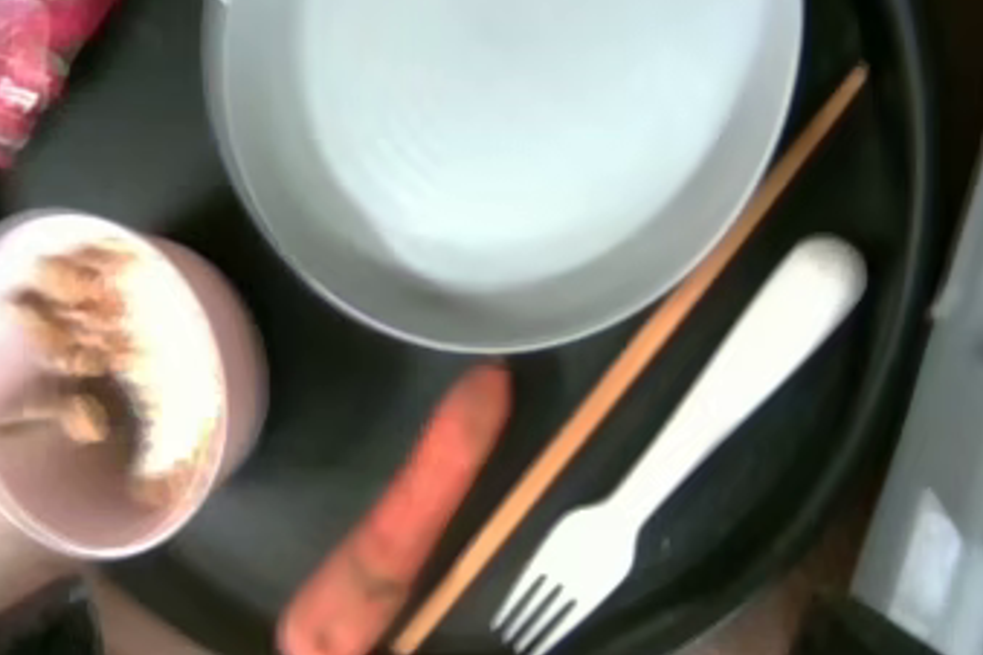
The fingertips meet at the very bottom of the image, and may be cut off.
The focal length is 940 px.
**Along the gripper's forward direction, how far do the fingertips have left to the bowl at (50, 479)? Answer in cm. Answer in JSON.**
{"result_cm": 22}

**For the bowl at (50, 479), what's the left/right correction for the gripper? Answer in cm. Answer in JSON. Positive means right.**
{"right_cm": -14}

